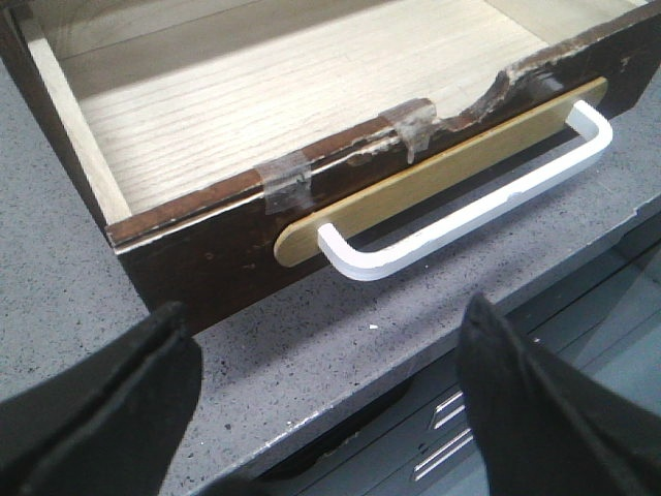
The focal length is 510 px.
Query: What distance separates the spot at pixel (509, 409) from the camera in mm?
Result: 91 mm.
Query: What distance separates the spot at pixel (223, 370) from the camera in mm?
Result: 334 mm.
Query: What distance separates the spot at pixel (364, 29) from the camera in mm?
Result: 365 mm.
